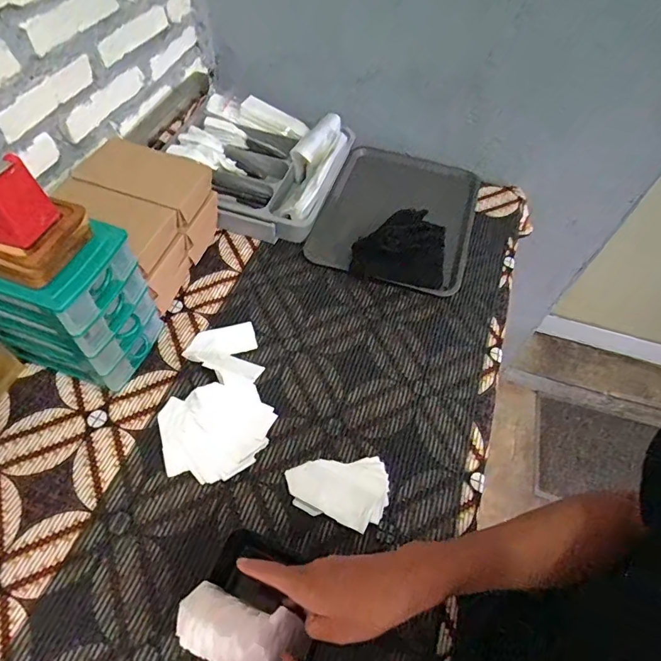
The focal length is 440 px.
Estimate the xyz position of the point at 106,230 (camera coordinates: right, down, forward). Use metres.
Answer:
(-0.274, -0.122, 0.541)

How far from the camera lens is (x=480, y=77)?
0.888 metres

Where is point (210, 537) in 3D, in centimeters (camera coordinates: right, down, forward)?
(-14.9, 25.8, 55.2)

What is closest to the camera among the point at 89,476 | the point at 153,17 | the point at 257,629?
the point at 257,629

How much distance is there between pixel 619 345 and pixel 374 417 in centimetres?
150.7

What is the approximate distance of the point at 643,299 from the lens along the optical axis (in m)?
1.617

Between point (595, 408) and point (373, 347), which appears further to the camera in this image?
point (595, 408)

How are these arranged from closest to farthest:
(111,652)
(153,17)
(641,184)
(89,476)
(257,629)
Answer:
(257,629)
(111,652)
(89,476)
(153,17)
(641,184)

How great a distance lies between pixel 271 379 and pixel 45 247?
337mm

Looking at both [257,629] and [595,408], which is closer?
[257,629]

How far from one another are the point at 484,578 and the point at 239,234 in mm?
685

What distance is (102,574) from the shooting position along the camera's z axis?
0.521m

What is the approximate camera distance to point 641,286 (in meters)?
1.579

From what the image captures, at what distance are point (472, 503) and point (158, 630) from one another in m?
0.406

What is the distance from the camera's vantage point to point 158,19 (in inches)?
33.04

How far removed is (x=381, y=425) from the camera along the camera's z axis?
2.123 feet

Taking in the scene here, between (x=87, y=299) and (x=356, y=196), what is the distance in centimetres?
69.5

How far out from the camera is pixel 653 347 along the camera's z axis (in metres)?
1.712

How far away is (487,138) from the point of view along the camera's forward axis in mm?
1042

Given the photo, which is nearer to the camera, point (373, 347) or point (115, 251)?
point (115, 251)

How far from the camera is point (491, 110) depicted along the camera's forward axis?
3.106 ft

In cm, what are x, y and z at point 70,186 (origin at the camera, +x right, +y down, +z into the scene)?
(-39.6, -22.0, 67.7)

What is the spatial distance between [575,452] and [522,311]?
594 millimetres
